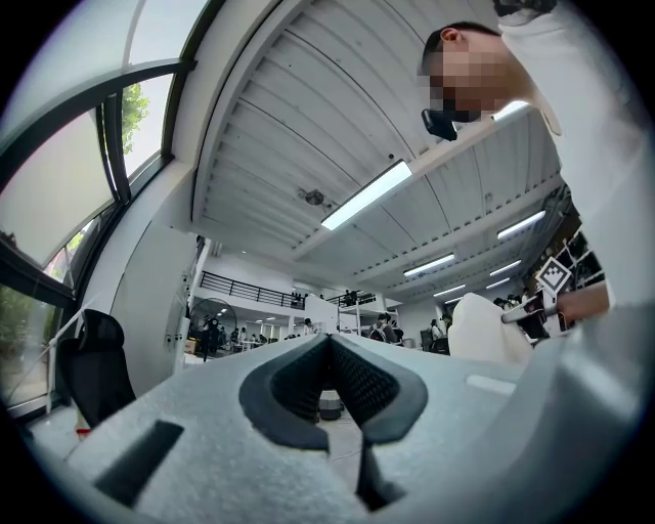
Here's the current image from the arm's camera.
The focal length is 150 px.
Depth reading at the spot at (x=271, y=214)?
(A) 498 cm
(B) 230 cm
(B) 230 cm
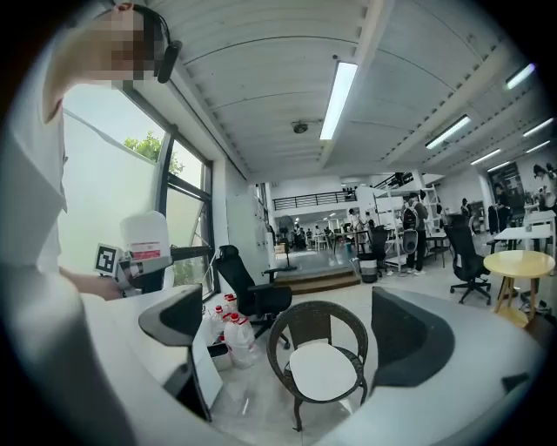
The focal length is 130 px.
Depth reading at the spot at (x=194, y=279)?
(A) 103 cm
(B) 155 cm
(B) 155 cm
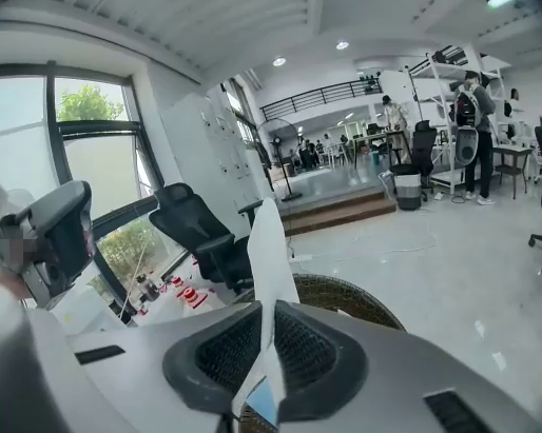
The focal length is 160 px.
Depth reading at the spot at (x=386, y=179)?
(A) 1050 cm
(B) 631 cm
(C) 228 cm
(D) 379 cm
(C) 228 cm
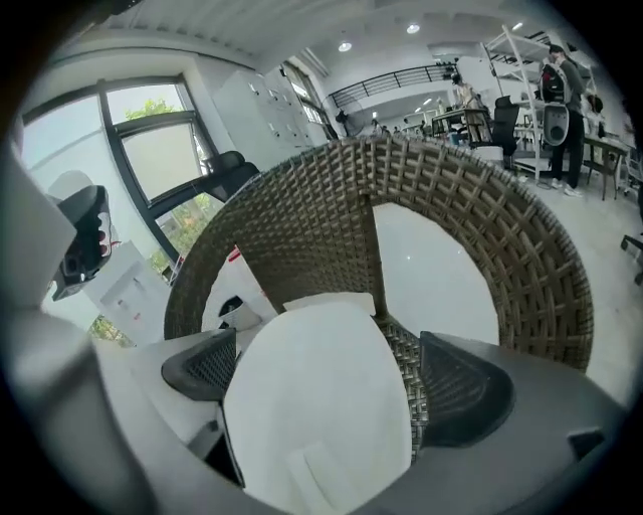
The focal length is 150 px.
Depth reading at the spot at (x=295, y=147)?
(A) 132 cm
(B) 314 cm
(C) 204 cm
(D) 485 cm
(A) 132 cm
